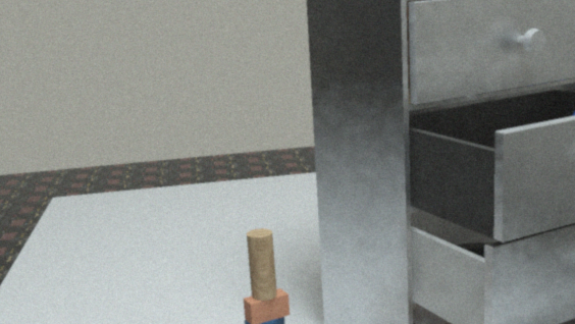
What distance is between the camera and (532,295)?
0.846 meters

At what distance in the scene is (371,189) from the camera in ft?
3.210

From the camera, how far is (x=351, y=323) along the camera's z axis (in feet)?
3.570

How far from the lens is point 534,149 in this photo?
785mm

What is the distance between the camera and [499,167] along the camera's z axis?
775mm

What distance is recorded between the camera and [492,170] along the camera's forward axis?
0.787 meters

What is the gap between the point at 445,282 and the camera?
2.928ft

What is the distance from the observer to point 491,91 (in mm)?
927

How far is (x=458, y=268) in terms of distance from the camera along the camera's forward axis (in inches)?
34.07
